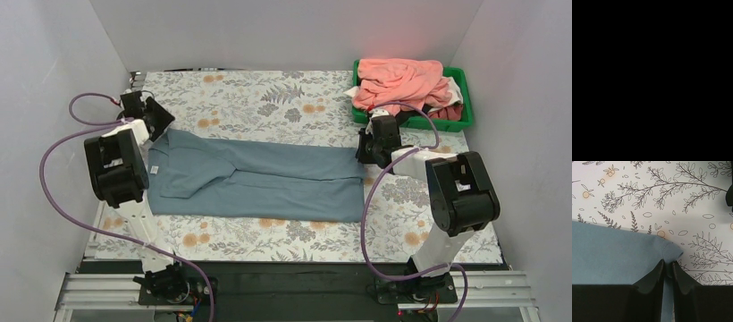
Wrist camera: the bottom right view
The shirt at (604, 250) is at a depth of 16.6 cm.
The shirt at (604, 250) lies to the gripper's left.
